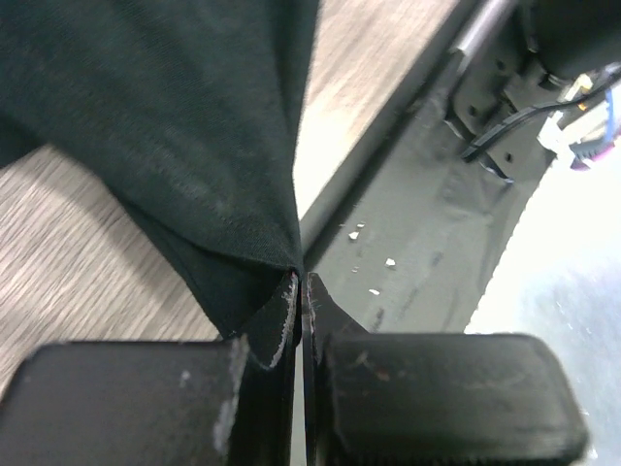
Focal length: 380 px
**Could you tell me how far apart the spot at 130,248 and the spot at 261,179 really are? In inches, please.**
2.3

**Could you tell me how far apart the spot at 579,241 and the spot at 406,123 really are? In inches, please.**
7.3

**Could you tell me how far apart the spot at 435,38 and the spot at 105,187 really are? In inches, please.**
7.9

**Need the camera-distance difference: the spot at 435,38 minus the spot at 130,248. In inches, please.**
3.0

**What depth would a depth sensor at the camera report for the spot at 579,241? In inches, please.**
11.5

